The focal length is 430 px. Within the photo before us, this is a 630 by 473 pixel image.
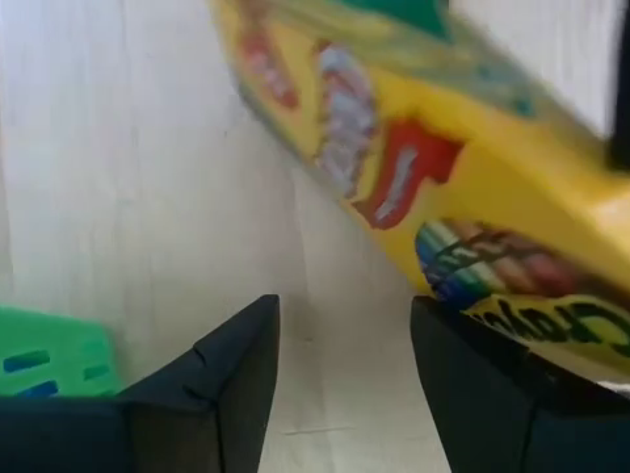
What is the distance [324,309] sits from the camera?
0.118 metres

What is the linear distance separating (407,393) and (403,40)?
88 mm

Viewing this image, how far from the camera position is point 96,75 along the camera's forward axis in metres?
0.134

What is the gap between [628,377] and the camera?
6.2 cm

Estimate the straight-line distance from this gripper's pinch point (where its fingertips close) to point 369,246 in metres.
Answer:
0.021

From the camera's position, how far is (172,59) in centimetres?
13.0

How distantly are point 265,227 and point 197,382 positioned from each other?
0.065 metres

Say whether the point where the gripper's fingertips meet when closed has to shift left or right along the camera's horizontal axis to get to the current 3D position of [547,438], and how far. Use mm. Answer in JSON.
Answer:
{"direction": "right", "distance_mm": 23}

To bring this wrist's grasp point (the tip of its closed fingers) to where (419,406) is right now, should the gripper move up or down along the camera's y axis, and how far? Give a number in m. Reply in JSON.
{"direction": "down", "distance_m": 0.025}

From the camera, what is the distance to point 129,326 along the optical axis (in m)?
0.125

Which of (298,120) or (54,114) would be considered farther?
(54,114)

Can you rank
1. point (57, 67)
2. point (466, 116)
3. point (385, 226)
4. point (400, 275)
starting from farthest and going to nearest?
1. point (57, 67)
2. point (400, 275)
3. point (385, 226)
4. point (466, 116)

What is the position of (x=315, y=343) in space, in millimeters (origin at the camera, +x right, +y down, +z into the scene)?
(0, 30, 118)

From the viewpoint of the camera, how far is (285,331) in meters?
0.119

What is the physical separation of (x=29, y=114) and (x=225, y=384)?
12.5 cm

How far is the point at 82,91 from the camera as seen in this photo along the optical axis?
0.134m

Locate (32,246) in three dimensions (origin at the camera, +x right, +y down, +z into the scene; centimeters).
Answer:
(-9.0, 0.3, 13.2)

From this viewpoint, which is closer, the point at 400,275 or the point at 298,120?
the point at 298,120

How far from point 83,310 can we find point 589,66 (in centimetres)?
16.0

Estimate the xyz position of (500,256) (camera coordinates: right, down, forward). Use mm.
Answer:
(28, 3, 66)

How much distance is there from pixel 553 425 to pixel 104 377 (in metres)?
0.109

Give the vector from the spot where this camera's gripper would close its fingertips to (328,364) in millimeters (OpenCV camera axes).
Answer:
(-4, 15, 7)

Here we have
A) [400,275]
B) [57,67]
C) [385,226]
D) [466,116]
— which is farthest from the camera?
[57,67]

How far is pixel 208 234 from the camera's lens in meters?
0.124

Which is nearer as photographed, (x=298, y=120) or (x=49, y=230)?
(x=298, y=120)

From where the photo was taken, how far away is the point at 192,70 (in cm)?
12.9

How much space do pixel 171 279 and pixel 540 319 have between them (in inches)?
3.80
